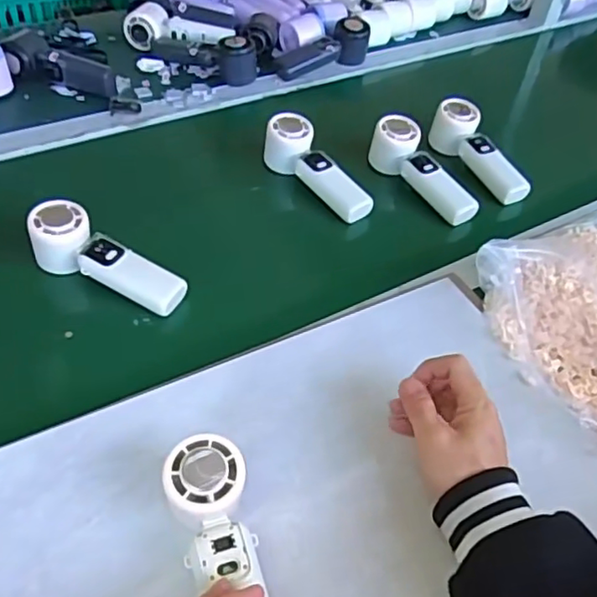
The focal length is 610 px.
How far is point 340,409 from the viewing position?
528 millimetres

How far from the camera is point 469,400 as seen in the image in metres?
0.452

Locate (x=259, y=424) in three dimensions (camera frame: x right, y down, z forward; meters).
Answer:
(-0.032, 0.104, 0.504)

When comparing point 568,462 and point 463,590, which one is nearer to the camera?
point 463,590

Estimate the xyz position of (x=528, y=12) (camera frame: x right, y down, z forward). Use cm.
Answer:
(42.8, -53.2, 113.6)

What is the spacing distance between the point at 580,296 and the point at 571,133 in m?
1.862

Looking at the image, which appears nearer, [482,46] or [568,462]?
[568,462]

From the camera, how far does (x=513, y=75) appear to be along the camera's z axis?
1189 mm

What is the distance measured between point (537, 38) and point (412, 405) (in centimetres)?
95.6

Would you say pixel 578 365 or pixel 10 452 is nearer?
pixel 10 452

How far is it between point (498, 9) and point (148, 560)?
1.100m

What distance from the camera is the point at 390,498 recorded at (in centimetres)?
47.8

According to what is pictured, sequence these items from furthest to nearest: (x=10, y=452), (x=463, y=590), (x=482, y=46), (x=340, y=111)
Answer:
(x=482, y=46)
(x=340, y=111)
(x=10, y=452)
(x=463, y=590)

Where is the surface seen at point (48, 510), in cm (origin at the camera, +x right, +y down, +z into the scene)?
(-18.2, 15.4, 44.5)

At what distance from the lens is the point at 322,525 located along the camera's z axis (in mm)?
456

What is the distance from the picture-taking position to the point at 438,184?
0.734 metres

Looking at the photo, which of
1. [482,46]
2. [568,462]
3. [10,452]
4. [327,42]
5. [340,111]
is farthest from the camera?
[482,46]

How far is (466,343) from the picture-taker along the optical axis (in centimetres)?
58.3

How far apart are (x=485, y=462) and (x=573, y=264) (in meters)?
0.296

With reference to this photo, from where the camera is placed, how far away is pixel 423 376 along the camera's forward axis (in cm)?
48.3

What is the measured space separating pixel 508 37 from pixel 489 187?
1.718 ft

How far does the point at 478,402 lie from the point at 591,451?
15.2 centimetres

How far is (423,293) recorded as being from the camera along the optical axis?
2.037 ft
